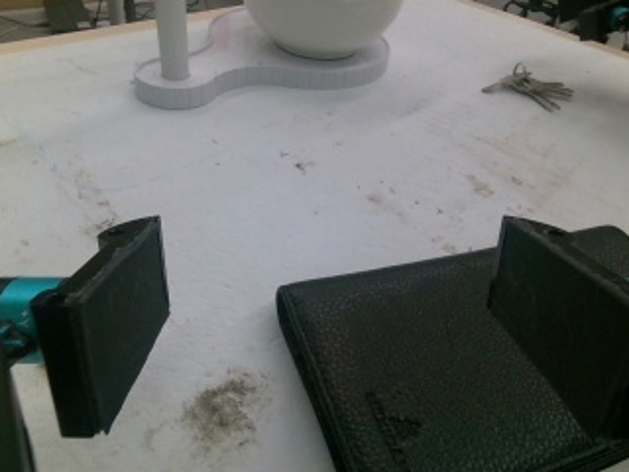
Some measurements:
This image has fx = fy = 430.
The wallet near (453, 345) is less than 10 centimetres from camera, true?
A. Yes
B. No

B

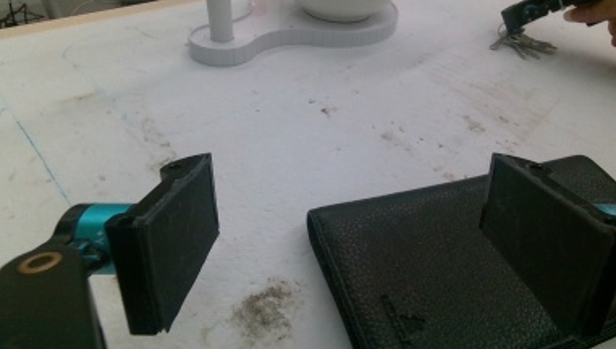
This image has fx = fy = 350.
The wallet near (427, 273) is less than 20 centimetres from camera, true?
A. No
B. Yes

B

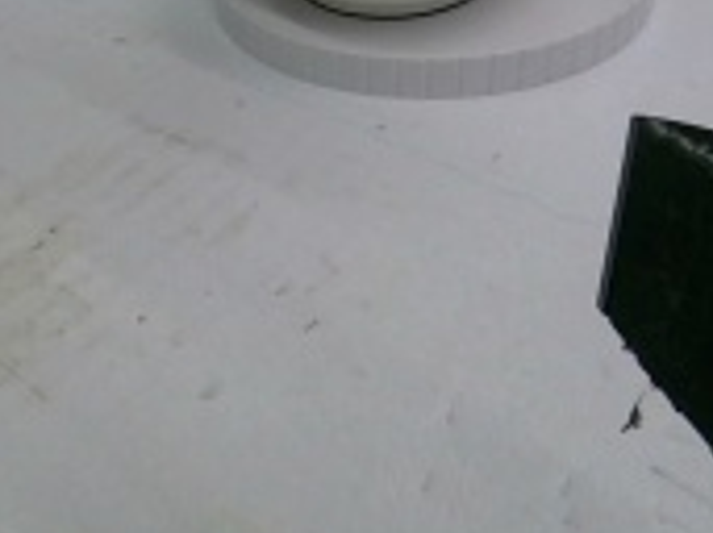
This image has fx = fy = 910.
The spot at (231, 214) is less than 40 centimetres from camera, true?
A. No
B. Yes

B

